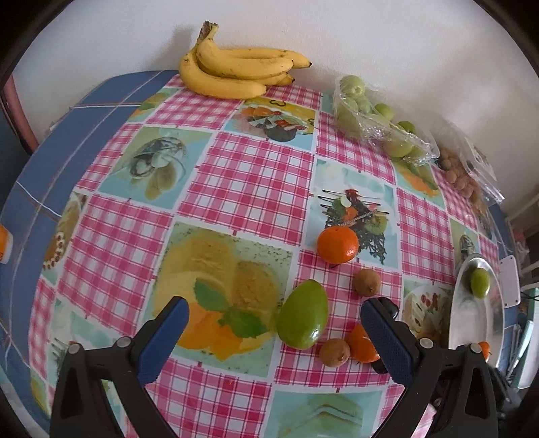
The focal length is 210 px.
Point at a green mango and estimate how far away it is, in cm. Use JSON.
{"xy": [302, 320], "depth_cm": 13.6}
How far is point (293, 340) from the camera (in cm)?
13.3
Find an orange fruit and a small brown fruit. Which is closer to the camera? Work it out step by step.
Orange fruit: at (337, 244), depth ~ 16.5 cm
Small brown fruit: at (334, 353), depth ~ 13.8 cm
Comparison: 13.8 < 16.5
Answer: small brown fruit
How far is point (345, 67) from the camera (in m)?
0.27
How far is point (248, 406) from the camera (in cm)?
12.8
